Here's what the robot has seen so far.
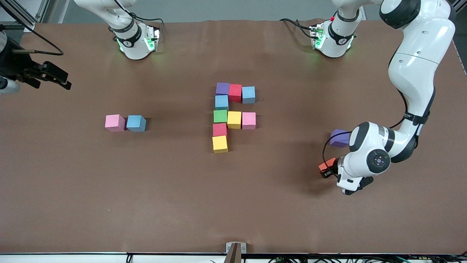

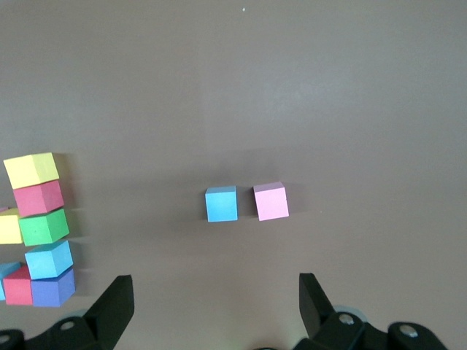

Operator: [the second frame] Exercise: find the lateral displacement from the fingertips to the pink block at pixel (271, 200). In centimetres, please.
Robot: 8.6 to the right
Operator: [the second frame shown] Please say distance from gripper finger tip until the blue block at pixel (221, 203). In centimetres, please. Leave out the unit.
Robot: 40.7
